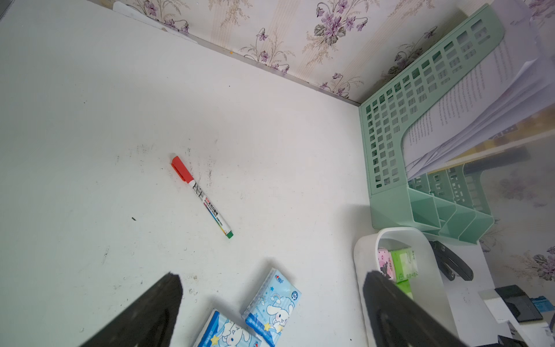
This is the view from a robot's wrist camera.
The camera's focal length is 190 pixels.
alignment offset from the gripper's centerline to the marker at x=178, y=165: left: 14.5 cm, down: 3.9 cm
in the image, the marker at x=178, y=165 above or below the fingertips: above
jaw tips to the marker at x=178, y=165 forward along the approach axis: 20.5 cm
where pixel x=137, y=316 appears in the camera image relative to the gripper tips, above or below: below
